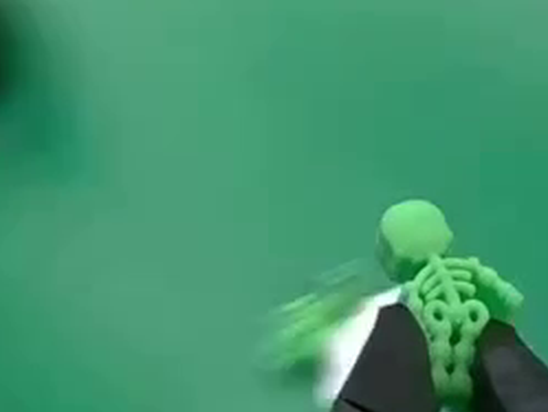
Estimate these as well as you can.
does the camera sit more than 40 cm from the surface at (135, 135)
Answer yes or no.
No
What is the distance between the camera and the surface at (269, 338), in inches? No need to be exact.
I'd say 9 in.
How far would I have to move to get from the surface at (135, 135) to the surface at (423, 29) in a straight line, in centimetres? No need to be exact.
Just about 12 cm.
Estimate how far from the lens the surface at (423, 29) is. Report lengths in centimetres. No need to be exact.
Around 30 cm.
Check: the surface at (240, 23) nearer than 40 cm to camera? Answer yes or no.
Yes
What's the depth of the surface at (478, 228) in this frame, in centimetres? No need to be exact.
About 24 cm.
